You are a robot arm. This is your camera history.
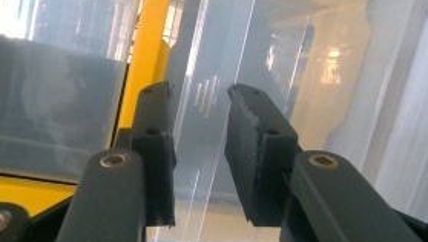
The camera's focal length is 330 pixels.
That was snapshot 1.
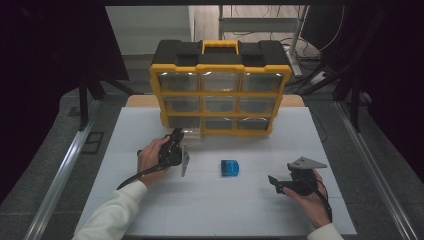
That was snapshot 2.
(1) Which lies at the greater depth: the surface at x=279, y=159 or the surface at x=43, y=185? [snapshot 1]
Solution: surface at x=43, y=185
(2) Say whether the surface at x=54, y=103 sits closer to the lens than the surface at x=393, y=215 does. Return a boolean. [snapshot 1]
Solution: False
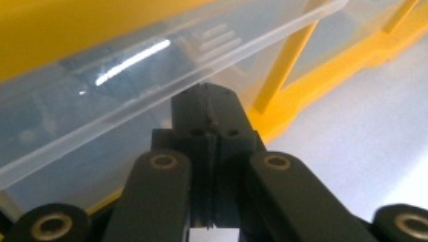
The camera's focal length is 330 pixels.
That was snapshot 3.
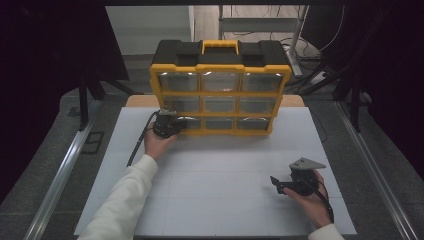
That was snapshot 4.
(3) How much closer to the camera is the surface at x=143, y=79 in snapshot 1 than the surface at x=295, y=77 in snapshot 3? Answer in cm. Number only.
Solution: 3.2
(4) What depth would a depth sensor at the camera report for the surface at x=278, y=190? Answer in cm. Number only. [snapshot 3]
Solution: 7.2
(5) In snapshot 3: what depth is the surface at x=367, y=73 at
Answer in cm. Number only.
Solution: 24.3
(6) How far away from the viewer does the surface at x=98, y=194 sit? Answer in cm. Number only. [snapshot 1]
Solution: 6.6
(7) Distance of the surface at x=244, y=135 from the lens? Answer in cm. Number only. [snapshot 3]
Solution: 9.3
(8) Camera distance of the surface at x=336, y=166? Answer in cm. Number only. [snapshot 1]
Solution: 8.1
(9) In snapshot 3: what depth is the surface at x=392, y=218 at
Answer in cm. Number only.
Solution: 6.8
